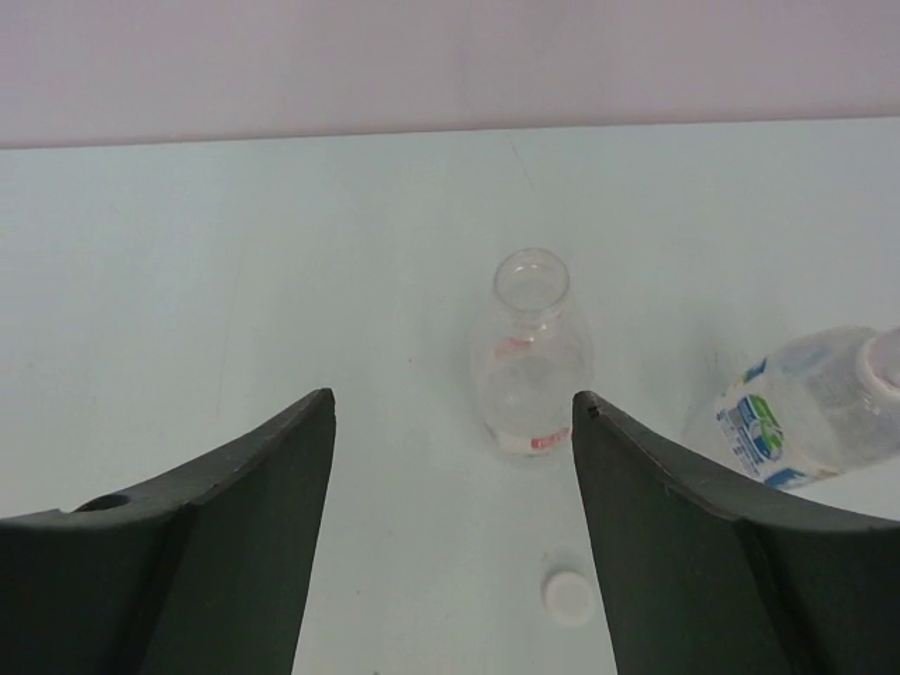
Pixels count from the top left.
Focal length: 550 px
Which way could the white cap at [570, 598] slide in the image and risk hitting the bottle at [810, 415], right or left? Right
Swiping the bottle at [810, 415] away from the gripper: left or right, from the camera's view? Right
